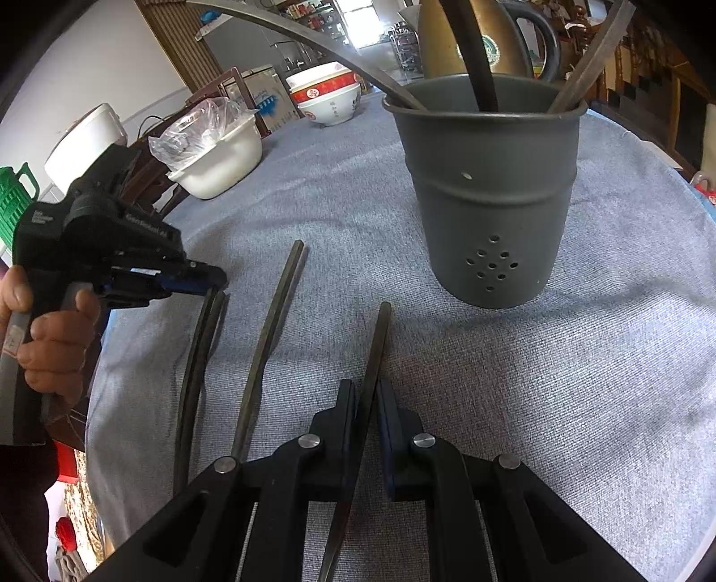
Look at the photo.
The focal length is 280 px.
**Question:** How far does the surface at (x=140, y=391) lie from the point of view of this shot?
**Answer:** 18.7 cm

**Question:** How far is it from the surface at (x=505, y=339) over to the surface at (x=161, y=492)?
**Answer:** 23.8 cm

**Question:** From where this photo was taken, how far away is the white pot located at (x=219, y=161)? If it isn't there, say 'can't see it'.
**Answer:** 32.8 cm

